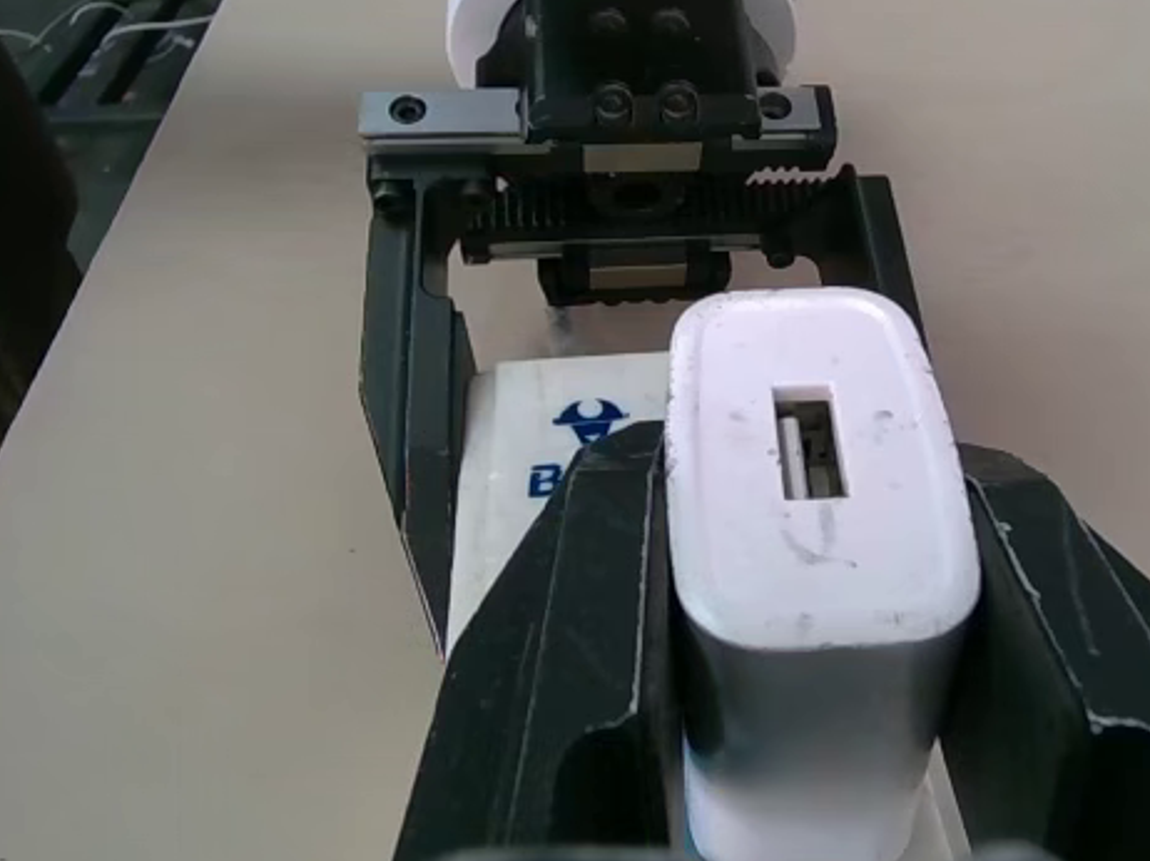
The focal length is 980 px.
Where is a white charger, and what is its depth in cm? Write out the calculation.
Pixel: (820, 531)
Edge pixels: (677, 594), (978, 575)
Size in the image = sqrt((978 - 677)^2 + (594 - 575)^2) = 302 px
Physical size: about 2.2 cm
Depth = focal length * physical size / size in the image = 980 * 2.2 / 302 = 7.1 cm
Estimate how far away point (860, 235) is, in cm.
16.2
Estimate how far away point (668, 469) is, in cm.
7.9
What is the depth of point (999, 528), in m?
0.074
